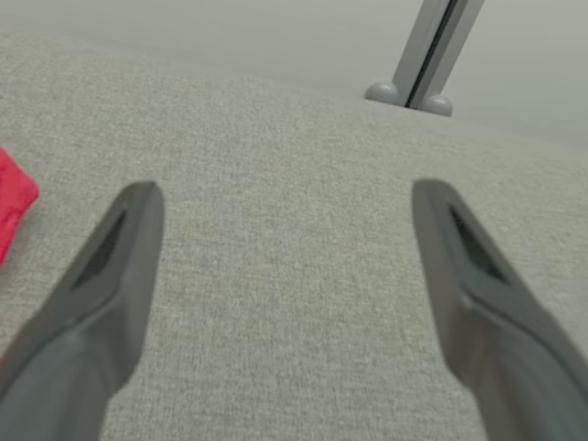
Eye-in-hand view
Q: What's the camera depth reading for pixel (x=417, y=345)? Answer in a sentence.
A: Along the camera's viewing axis, pixel (x=417, y=345) is 10 inches out.
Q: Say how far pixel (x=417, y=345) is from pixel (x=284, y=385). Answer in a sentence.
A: Measured in 3D, the distance from pixel (x=417, y=345) to pixel (x=284, y=385) is 2 inches.
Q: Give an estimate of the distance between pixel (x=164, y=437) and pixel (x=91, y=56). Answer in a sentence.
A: Between pixel (x=164, y=437) and pixel (x=91, y=56), the distance is 10 inches.
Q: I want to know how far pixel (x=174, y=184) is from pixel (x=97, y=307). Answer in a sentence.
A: Taking depth into account, pixel (x=174, y=184) and pixel (x=97, y=307) are 8 inches apart.
